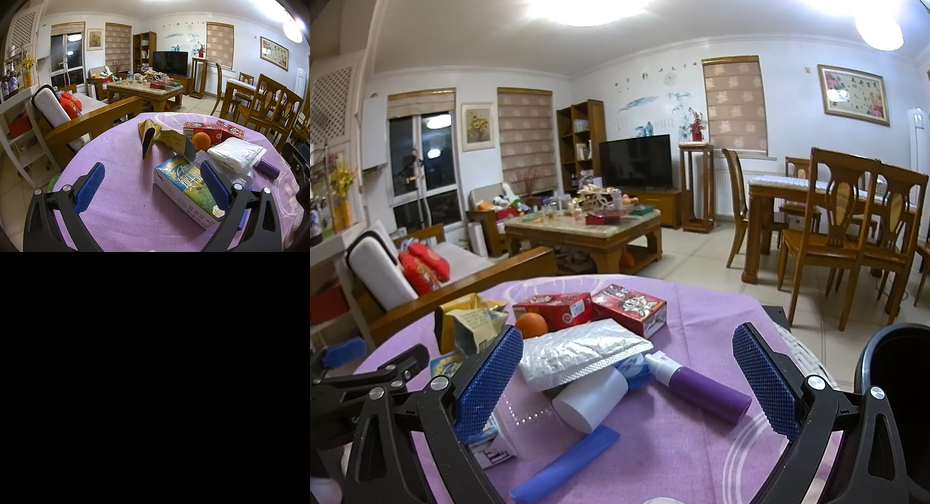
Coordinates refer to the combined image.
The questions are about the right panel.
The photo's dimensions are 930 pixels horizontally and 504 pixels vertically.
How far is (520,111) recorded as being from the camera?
3.622m

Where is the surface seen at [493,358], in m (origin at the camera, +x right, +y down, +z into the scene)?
(-0.049, 0.041, 0.087)

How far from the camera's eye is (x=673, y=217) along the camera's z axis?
323.9cm

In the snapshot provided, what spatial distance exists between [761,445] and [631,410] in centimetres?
10.2

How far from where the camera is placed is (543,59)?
10.590 feet

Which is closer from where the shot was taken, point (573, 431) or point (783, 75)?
point (573, 431)

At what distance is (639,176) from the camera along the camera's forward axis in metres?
3.503

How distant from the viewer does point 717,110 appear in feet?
9.701

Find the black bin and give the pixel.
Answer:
(909,389)

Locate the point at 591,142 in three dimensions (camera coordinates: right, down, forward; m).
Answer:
(-0.462, -1.779, 3.955)

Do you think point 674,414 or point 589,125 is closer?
point 674,414

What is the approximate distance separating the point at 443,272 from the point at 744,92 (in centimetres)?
372.2

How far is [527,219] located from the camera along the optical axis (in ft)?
7.814

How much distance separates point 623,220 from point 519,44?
9.944 feet

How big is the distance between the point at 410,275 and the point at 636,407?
3.937 ft

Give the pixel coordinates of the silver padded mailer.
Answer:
(577, 351)

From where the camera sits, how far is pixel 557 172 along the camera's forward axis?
4.441 meters

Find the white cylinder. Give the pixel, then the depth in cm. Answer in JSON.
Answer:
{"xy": [589, 401], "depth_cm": 15.3}

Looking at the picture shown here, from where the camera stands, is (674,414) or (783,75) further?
(783,75)

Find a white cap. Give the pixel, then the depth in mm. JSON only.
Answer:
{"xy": [663, 367], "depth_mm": 192}

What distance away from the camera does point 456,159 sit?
9.882ft
